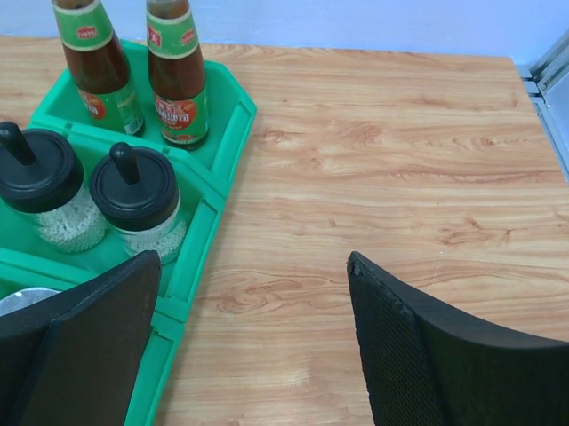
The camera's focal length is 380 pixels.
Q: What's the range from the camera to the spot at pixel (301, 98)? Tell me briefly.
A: Looks like 47.7 cm.
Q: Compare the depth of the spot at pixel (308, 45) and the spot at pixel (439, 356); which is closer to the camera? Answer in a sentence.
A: The spot at pixel (439, 356) is nearer.
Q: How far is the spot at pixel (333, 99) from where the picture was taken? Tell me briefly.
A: Somewhere near 48.3 cm.
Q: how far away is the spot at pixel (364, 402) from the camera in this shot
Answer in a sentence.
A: That's 33.8 cm.
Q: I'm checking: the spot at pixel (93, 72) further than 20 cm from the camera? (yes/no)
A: Yes
